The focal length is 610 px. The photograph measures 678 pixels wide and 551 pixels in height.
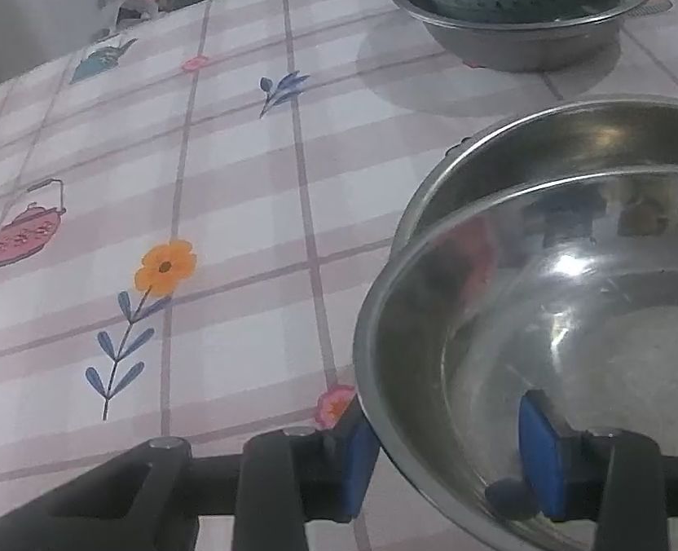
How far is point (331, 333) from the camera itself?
0.25 metres

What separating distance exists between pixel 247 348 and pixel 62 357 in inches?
4.17

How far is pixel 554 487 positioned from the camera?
0.311 feet

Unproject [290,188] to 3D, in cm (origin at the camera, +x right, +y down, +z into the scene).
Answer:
(-2.6, -4.5, 32.1)

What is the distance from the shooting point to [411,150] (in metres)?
0.32

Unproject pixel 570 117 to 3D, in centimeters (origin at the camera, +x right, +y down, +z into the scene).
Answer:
(9.3, -6.5, 22.8)

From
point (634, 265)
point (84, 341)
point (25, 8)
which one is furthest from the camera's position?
point (25, 8)

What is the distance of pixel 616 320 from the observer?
7.14 inches

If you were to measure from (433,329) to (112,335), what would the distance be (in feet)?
0.59

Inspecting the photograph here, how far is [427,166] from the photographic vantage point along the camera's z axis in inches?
12.03

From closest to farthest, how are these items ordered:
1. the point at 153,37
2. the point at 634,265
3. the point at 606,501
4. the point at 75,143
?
the point at 606,501
the point at 634,265
the point at 75,143
the point at 153,37

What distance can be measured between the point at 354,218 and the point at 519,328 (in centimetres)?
12.8

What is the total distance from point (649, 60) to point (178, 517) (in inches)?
14.29

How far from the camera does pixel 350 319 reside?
0.26m

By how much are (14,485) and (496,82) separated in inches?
13.31

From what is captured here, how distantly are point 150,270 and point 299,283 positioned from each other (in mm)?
88

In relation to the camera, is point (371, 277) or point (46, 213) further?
point (46, 213)

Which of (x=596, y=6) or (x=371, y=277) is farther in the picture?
(x=596, y=6)

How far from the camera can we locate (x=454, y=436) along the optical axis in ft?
0.52

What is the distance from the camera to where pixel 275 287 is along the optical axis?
0.28 meters

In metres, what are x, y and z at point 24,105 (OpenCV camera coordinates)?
(-0.301, -0.153, 0.501)

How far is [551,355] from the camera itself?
17.9cm

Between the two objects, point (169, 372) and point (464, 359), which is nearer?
point (464, 359)
